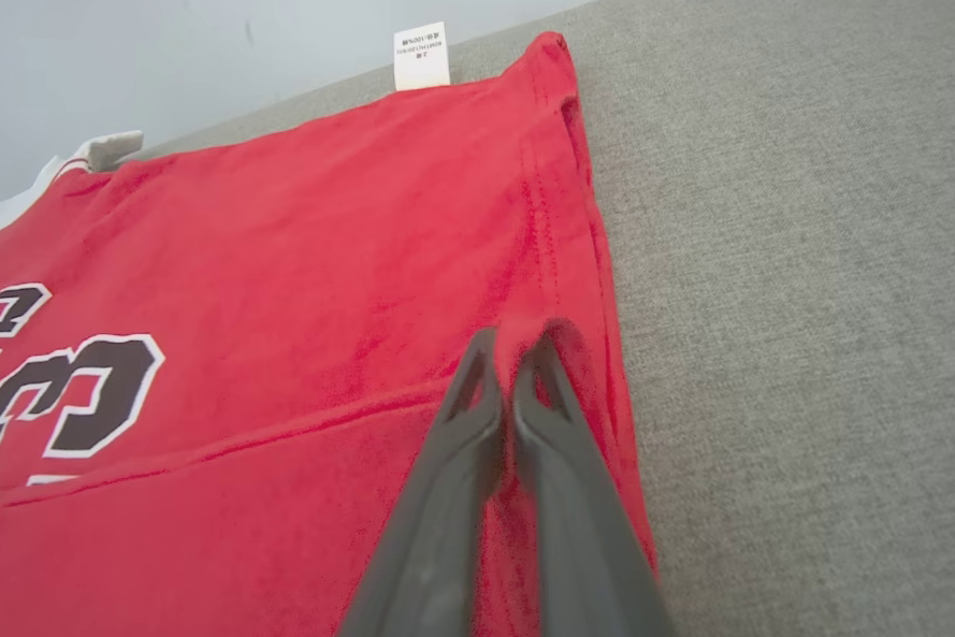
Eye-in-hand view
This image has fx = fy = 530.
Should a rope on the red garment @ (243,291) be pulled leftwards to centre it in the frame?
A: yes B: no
B
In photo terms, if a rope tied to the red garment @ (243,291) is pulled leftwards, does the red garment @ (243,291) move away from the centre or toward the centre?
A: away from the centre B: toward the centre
A
